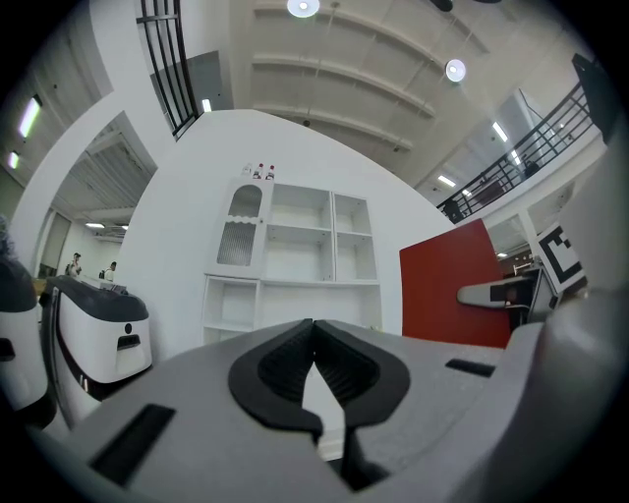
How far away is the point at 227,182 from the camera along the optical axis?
1144mm

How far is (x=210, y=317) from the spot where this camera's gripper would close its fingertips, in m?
0.842

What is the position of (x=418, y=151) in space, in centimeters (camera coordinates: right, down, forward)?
(395.2, -368.0, 437.0)

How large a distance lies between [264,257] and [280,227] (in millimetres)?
203

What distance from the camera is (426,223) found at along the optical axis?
1575 millimetres

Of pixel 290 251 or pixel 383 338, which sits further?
pixel 290 251

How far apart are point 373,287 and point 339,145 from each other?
71.89 inches

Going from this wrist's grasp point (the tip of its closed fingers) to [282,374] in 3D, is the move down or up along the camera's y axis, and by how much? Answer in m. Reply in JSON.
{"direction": "down", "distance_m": 0.018}

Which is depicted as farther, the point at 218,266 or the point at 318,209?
the point at 318,209

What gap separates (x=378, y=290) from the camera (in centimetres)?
86.2

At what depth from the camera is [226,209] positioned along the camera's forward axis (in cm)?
80.1

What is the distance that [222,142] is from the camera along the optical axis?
52.49 inches

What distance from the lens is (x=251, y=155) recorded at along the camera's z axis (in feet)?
4.360

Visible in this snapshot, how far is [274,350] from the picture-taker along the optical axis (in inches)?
2.59

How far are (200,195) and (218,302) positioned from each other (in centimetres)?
90.7

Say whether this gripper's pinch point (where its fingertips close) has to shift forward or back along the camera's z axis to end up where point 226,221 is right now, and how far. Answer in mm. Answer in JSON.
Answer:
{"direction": "forward", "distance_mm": 667}

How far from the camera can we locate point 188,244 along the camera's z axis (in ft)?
2.913

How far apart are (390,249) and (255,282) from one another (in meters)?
1.171

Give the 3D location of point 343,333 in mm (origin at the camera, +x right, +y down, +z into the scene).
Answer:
(18, 52, 84)

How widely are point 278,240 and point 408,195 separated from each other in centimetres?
171.4

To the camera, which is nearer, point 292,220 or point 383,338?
point 383,338

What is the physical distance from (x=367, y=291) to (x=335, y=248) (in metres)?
0.404

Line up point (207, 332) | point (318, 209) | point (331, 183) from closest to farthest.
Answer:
point (207, 332)
point (318, 209)
point (331, 183)

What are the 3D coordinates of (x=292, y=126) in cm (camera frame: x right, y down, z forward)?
(-29.5, -170.9, 172.2)

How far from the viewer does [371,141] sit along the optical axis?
180.53 inches

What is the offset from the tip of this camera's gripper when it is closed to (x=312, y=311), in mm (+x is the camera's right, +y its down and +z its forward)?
(-19, 371, 845)

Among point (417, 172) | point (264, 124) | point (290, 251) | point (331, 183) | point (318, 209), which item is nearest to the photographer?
point (290, 251)
